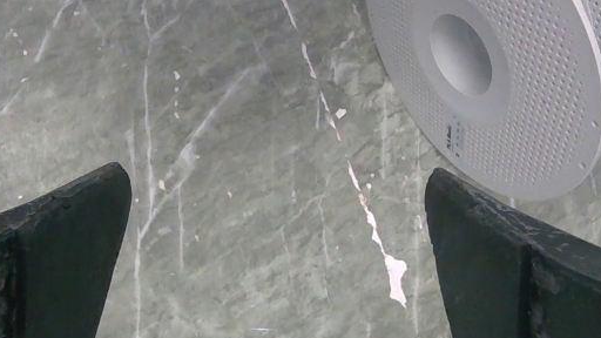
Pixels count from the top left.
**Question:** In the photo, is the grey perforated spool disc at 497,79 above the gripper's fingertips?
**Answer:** yes

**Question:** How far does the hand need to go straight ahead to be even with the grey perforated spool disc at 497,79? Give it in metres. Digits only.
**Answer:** 0.118

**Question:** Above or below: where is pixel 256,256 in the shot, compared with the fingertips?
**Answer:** below

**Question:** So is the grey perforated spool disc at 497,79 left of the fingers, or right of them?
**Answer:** right

